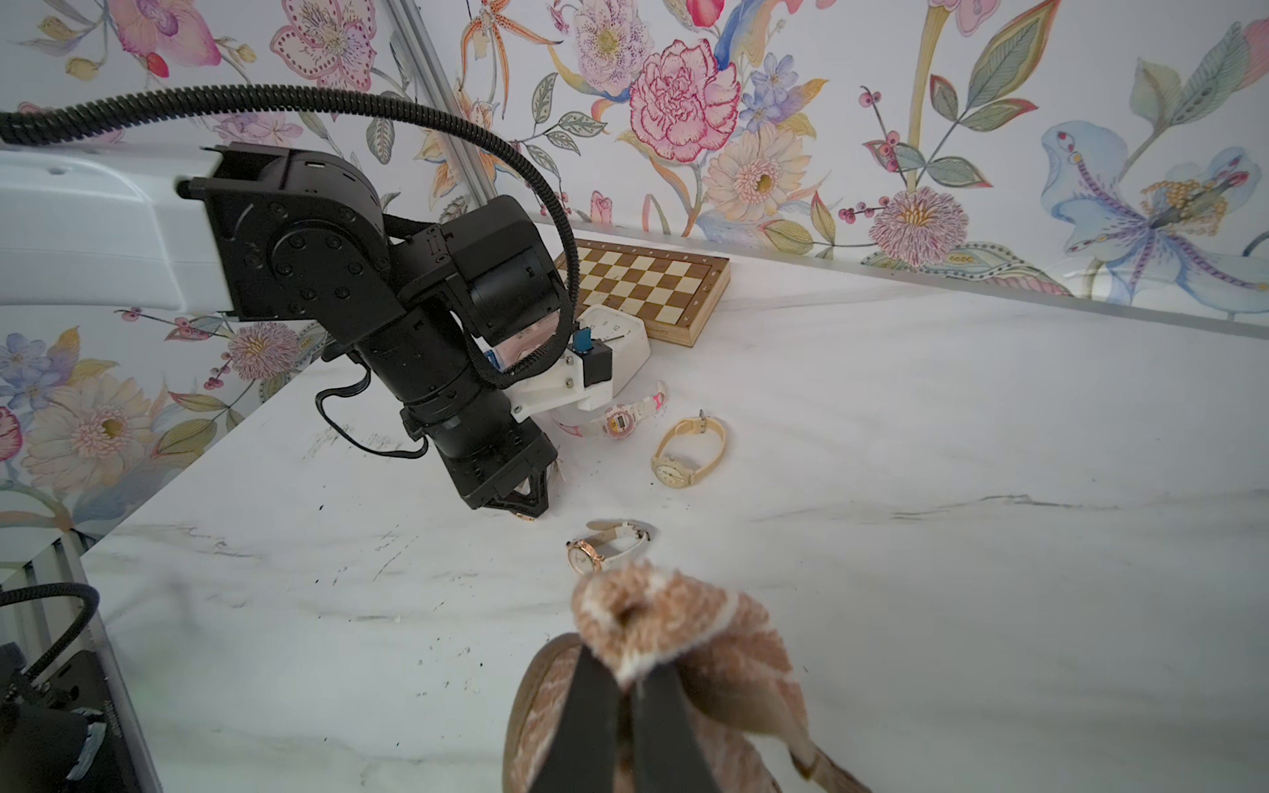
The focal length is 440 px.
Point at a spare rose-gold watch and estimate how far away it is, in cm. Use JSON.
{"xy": [603, 550], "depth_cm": 37.2}
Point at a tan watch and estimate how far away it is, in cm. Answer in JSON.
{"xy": [686, 446], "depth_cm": 41.9}
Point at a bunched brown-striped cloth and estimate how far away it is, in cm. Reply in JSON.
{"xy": [686, 611], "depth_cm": 7.5}
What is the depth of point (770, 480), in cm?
37.8
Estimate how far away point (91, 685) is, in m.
0.40
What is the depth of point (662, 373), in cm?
48.7
